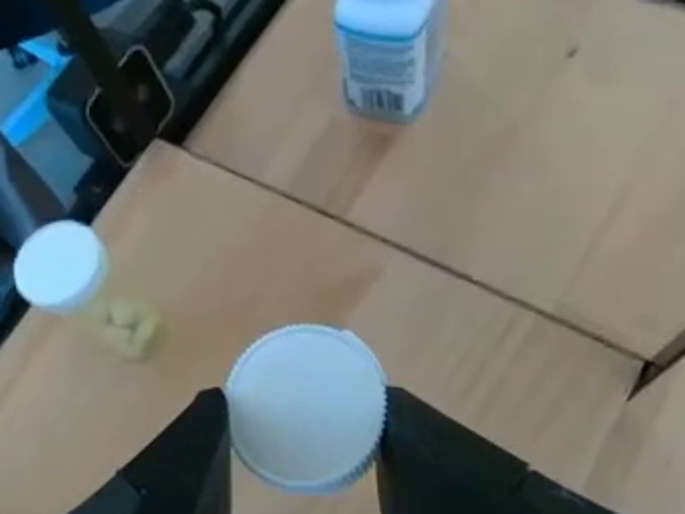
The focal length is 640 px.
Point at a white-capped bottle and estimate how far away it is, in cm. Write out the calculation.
Pixel: (304, 411)
Endpoints: (305, 324), (305, 493)
Size in pixels = 493 − 324 = 169 px
Physical size ≈ 2.5 cm
Distance from the camera = focal length × physical size ÷ size in pixels = 640 × 2.5 ÷ 169 = 9.5 cm
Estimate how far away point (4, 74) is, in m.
1.364
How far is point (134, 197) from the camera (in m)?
0.255
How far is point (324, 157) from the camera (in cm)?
29.7
